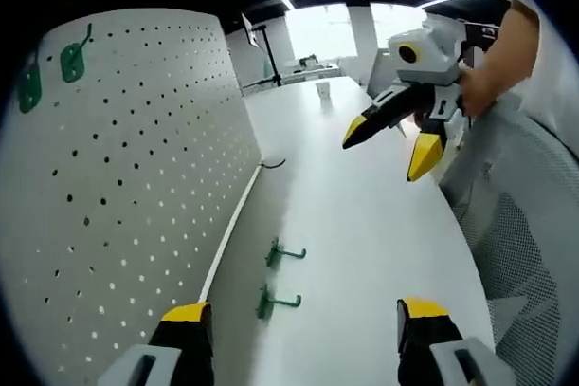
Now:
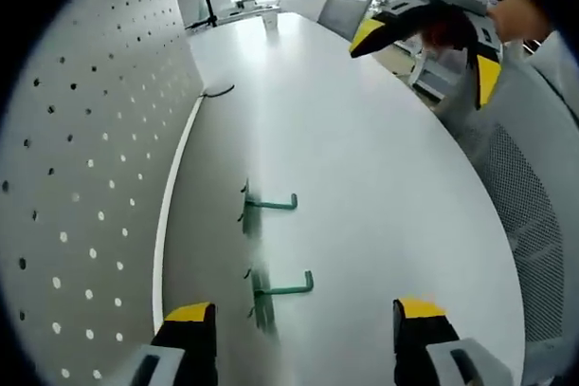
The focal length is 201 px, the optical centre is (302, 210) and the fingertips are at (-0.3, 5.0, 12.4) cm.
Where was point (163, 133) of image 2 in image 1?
[216, 191]
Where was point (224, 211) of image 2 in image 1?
[257, 253]
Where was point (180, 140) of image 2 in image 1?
[237, 207]
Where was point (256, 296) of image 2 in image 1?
[264, 302]
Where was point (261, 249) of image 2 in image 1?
[275, 280]
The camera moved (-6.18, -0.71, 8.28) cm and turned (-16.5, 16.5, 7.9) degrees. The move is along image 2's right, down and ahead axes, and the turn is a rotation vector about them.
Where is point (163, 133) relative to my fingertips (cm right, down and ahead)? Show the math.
Same point in image 1: (216, 191)
Lens distortion: too large to triangulate
Depth ≈ 16.6 cm
Right of the camera ≈ -15.0 cm
Down from the camera ≈ -8.3 cm
From the fingertips = (right, down, depth) − fingertips = (-15.0, -8.3, 16.6) − (-0.3, 5.0, 12.4) = (-14.7, -13.3, 4.2) cm
Between the fingers? no
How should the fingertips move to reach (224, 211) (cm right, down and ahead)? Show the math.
Same point in image 1: (257, 253)
Lens distortion: too large to triangulate
Depth ≈ 16.5 cm
Right of the camera ≈ -6.8 cm
Down from the camera ≈ 0.0 cm
From the fingertips = (right, down, depth) − fingertips = (-6.8, 0.0, 16.5) − (-0.3, 5.0, 12.4) = (-6.5, -5.0, 4.1) cm
Between the fingers? no
